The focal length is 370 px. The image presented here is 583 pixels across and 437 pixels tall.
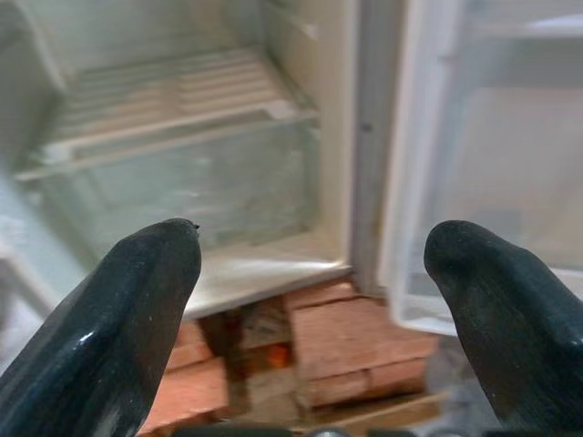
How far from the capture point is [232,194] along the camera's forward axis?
1.791 ft

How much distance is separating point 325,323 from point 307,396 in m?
0.136

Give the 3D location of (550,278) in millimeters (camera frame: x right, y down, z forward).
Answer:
(47, 11, 68)

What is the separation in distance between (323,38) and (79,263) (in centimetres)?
44.0

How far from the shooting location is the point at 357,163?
425 millimetres

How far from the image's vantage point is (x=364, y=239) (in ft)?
1.636

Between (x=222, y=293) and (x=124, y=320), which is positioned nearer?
(x=124, y=320)

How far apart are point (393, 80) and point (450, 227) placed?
0.271 m

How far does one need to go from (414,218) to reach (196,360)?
488 millimetres

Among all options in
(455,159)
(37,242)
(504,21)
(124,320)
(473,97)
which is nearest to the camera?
(124,320)

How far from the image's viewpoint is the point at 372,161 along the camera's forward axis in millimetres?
418

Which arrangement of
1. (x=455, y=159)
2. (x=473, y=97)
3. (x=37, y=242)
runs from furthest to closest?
(x=37, y=242), (x=455, y=159), (x=473, y=97)

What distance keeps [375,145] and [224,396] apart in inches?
18.83

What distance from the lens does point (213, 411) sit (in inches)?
23.94

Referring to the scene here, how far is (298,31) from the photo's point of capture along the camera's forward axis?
0.477m

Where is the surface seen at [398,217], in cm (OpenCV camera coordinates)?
(10.3, -0.1, 37.0)

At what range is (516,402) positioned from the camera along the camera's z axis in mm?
70

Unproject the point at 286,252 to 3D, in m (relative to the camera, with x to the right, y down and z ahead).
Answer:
(-0.014, 0.056, 0.607)

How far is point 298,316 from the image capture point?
581 mm

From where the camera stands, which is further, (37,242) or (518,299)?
(37,242)

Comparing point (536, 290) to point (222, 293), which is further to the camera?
point (222, 293)

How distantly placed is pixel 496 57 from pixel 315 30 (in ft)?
0.735

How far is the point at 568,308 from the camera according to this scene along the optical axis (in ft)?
0.202
